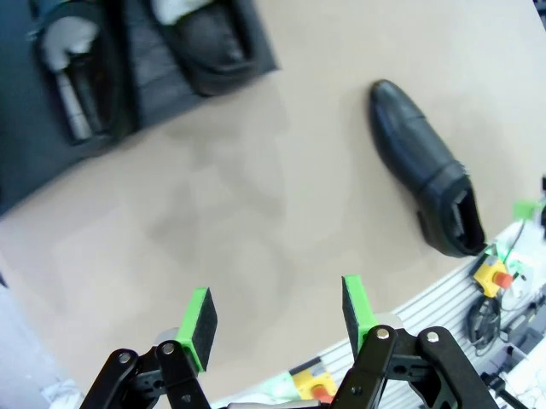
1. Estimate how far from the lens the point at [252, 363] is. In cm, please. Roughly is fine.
42 cm.
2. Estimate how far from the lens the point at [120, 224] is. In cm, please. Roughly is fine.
36 cm.
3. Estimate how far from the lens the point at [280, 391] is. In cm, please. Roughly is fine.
58 cm.
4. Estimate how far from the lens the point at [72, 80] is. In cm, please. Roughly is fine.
22 cm.
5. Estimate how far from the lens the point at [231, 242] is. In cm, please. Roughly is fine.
39 cm.
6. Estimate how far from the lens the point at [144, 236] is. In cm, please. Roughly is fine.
36 cm.
